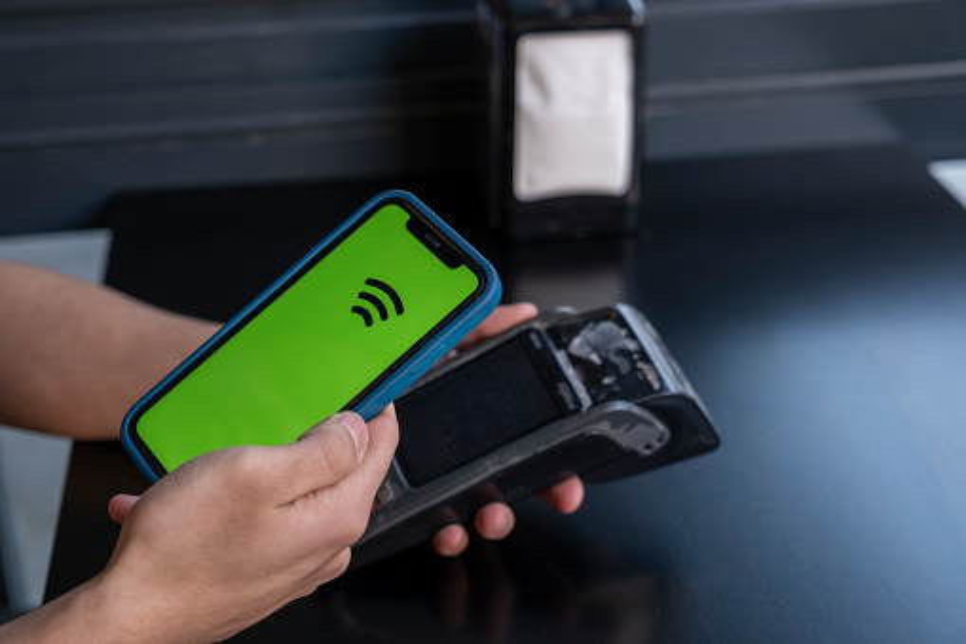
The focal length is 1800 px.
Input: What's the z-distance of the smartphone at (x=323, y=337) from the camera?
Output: approximately 67 centimetres
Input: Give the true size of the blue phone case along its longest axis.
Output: approximately 14 centimetres
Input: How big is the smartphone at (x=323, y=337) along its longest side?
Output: approximately 15 centimetres
